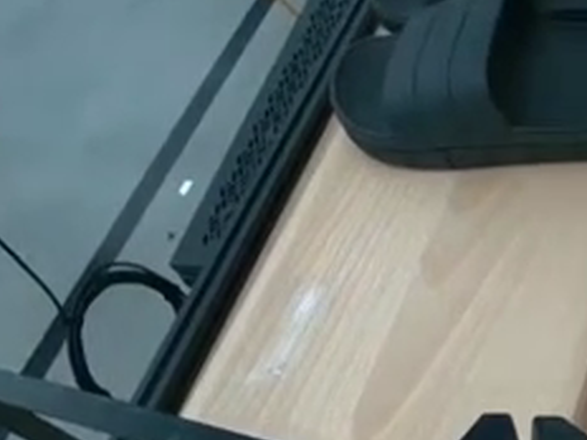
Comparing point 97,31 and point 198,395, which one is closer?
point 198,395

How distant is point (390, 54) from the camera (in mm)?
479

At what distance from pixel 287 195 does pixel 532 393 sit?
251 mm

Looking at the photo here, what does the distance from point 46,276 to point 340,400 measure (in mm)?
1732

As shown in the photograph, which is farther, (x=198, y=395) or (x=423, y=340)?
(x=198, y=395)

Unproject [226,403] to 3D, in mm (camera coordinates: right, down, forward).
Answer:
(-33, 93, 418)

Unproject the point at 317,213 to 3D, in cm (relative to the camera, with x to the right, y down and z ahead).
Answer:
(1.6, -0.3, 48.0)

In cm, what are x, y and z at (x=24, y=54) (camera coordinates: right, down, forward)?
(-78.3, -48.4, 272.3)

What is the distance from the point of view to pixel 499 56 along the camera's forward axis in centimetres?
42.7

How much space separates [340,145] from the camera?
508 mm

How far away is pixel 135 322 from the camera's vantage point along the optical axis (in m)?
1.683

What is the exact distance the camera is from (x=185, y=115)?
2.190 metres

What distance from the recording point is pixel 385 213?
1.498 feet

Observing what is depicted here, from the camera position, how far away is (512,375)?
0.355 metres

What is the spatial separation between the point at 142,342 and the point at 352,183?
1230 mm

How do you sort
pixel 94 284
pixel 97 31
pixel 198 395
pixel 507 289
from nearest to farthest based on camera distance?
pixel 507 289
pixel 198 395
pixel 94 284
pixel 97 31

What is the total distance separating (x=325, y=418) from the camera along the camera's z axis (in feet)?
1.264

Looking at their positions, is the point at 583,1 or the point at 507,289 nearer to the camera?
the point at 507,289

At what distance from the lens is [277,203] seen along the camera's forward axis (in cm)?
55.3

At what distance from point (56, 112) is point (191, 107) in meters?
0.446

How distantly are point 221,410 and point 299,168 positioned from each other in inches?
7.92

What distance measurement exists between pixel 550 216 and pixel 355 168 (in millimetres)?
129

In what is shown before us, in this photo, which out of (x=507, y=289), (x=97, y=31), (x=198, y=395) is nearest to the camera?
(x=507, y=289)
